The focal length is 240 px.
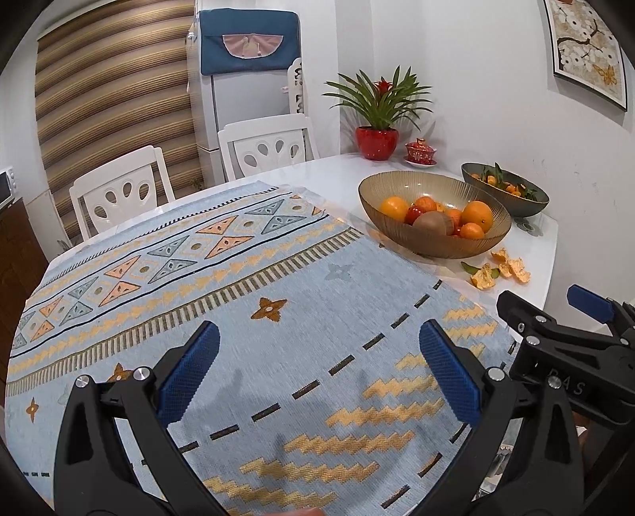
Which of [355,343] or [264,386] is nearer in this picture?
[264,386]

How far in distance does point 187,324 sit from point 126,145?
69.95 inches

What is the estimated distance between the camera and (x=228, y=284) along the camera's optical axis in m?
0.304

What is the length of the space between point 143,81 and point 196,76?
66.1cm

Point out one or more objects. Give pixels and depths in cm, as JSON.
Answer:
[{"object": "patterned cloth", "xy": [246, 278], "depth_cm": 31.3}]

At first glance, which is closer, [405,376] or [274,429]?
[274,429]

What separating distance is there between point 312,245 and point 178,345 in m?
0.230

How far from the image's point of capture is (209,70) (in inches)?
33.18

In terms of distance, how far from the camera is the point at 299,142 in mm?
865

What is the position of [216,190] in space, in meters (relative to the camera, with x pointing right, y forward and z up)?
(-0.281, 0.630, 0.179)

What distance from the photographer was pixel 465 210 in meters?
0.361

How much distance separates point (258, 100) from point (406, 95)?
795mm

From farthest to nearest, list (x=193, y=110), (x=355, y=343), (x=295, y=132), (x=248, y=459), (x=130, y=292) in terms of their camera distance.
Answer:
(x=193, y=110) → (x=295, y=132) → (x=130, y=292) → (x=355, y=343) → (x=248, y=459)

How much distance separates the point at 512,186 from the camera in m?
0.514

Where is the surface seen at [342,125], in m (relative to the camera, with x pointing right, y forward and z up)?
(0.094, 0.835, 0.486)

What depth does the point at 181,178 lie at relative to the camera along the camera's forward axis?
5.281 ft

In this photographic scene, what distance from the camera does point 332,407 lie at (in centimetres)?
17.5

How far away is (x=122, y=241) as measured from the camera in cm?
41.5
